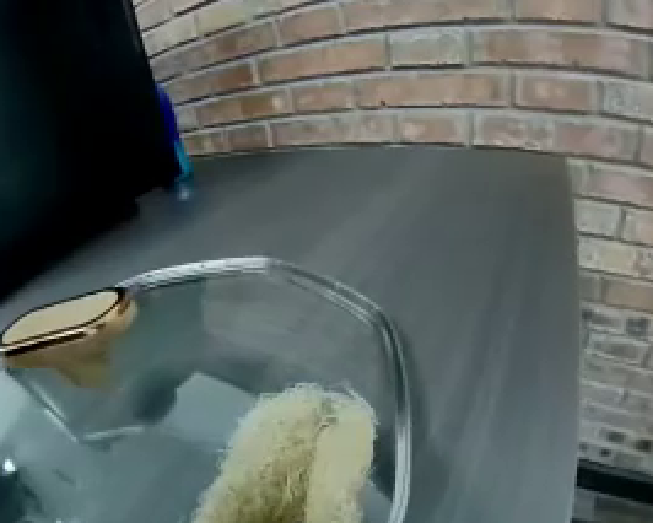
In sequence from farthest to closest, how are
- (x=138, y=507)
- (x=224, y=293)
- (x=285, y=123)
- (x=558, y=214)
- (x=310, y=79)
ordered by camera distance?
(x=285, y=123) → (x=310, y=79) → (x=558, y=214) → (x=224, y=293) → (x=138, y=507)

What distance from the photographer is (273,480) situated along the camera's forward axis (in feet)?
0.338

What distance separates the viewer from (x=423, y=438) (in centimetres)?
14.3

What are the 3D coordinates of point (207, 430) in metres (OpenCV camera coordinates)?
(-0.059, 0.081, 0.163)

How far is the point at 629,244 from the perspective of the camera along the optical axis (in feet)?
1.591

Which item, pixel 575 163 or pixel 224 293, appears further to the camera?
pixel 575 163

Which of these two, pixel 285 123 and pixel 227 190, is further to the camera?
pixel 285 123

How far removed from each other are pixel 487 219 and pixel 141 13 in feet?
2.746

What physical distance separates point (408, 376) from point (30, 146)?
1.612ft

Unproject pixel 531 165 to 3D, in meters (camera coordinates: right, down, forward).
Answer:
(0.263, -0.132, 0.453)

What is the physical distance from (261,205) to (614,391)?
2.389ft

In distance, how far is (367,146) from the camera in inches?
25.21

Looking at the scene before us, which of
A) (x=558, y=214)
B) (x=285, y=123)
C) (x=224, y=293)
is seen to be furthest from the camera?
(x=285, y=123)

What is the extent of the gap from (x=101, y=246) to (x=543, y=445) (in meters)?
0.501

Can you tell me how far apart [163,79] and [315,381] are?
2.747 feet

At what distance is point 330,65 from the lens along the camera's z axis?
0.602m

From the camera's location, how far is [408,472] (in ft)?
0.423

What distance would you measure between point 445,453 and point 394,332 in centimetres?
8.1

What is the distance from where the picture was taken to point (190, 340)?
0.230 meters

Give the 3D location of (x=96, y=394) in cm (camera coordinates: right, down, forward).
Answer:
(-14.2, 7.6, 19.6)

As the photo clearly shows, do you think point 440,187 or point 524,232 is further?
point 440,187

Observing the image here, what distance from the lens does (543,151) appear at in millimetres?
503

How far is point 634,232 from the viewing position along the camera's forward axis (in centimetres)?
47.5
